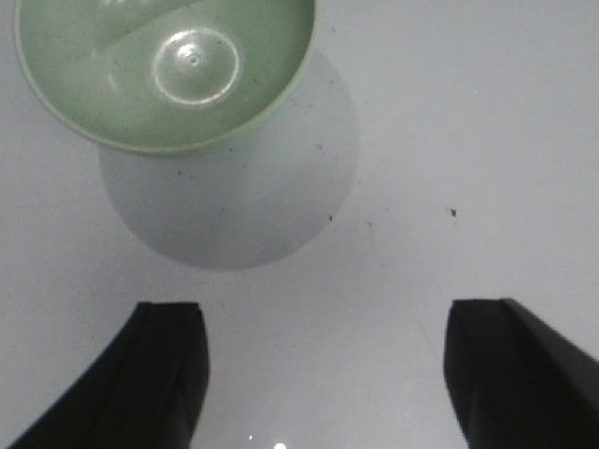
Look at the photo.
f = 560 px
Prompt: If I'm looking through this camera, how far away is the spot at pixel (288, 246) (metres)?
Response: 0.288 m.

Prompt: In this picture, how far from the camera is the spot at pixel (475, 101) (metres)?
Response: 0.302 m.

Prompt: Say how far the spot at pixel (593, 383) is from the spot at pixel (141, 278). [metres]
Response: 0.239 m.

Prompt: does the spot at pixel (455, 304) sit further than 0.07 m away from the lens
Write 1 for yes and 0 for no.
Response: 1

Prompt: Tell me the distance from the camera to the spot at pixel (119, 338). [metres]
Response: 0.099 m.

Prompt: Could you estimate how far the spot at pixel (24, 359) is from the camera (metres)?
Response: 0.280 m.

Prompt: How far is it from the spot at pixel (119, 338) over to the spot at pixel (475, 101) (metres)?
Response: 0.255 m.

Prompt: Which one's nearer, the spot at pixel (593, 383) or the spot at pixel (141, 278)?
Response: The spot at pixel (593, 383).

